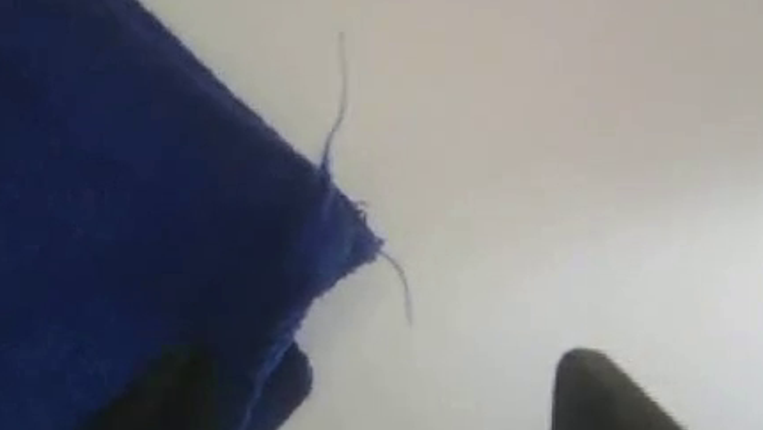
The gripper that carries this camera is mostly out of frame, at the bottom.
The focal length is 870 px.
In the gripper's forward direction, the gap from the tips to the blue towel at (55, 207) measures 6.3 cm.
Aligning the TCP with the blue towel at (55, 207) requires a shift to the left.
